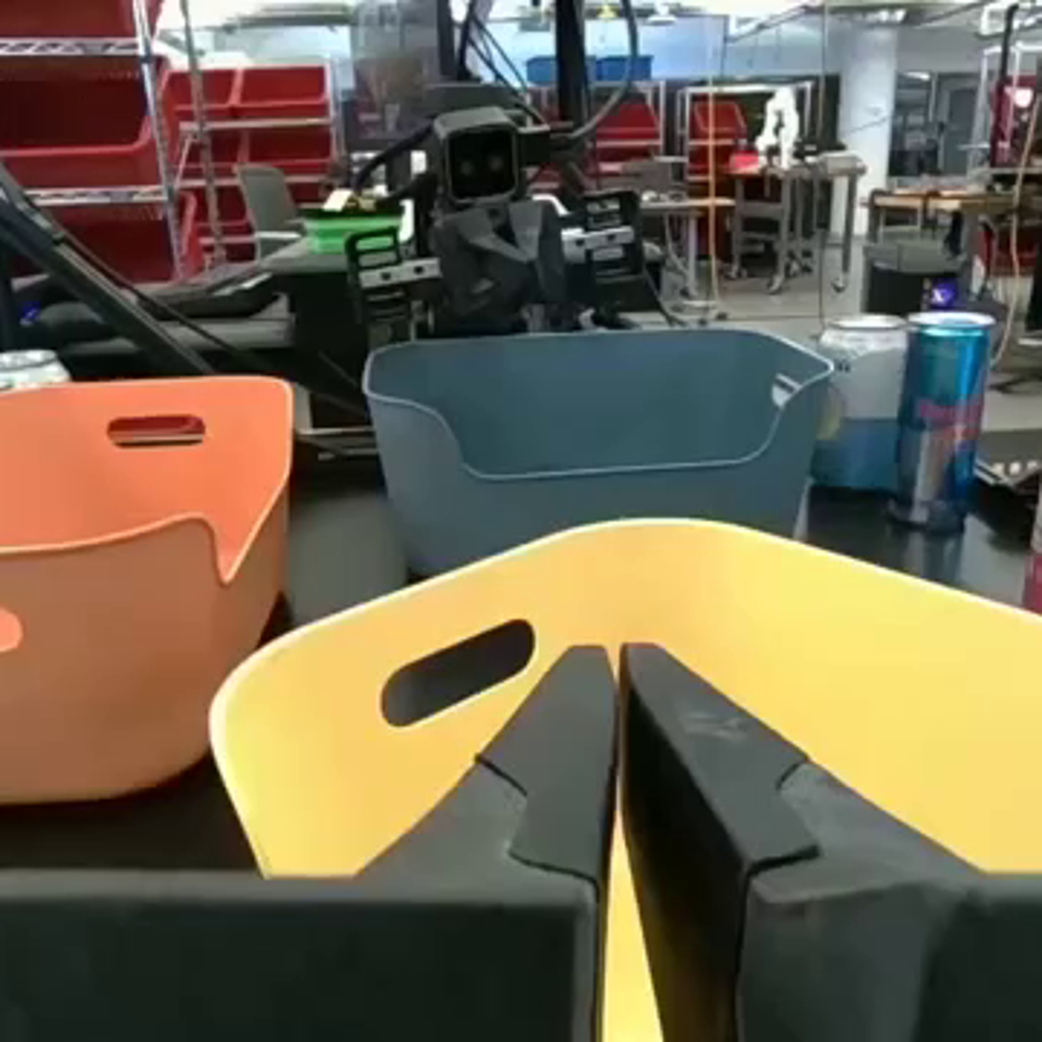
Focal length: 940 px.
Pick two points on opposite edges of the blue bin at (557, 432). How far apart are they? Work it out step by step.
Real span ≈ 25.2 cm
Opposite edges: (382, 462), (817, 414)
Apparent span = √((817 − 382)² + (462 − 414)²) = 438 px
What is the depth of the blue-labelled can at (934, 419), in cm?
58.0
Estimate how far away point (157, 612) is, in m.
0.339
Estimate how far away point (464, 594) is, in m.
0.289
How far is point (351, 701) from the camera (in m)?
0.261
